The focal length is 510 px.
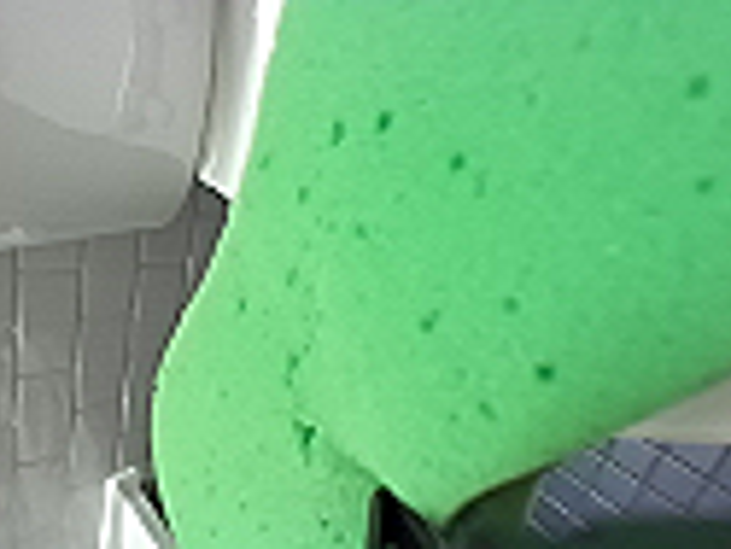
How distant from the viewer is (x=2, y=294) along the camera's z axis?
626 millimetres

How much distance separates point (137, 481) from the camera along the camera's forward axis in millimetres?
862

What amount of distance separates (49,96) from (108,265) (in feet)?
1.109

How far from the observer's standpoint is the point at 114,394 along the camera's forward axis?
2.633 feet

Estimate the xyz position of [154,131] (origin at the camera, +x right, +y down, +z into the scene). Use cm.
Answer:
(-20.8, -14.2, 49.0)

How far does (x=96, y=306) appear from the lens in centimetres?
72.2

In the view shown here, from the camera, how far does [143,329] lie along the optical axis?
0.794 m

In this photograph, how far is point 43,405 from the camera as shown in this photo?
72.3 centimetres

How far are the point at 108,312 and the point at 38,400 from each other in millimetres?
163

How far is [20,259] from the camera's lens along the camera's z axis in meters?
0.623

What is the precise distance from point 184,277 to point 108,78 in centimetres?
41.4

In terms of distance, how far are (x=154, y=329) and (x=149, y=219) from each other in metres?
0.320

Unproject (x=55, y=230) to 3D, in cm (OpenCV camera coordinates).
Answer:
(-30.6, -4.3, 48.1)

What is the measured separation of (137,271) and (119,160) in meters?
0.303

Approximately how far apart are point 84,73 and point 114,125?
0.166 feet

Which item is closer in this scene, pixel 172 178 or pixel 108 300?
pixel 172 178

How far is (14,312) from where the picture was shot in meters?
0.644

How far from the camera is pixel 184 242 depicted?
78.3cm

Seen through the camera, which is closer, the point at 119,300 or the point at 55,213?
the point at 55,213

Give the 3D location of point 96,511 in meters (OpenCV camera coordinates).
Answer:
(-0.479, 0.423, 0.868)

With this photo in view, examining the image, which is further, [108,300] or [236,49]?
[108,300]
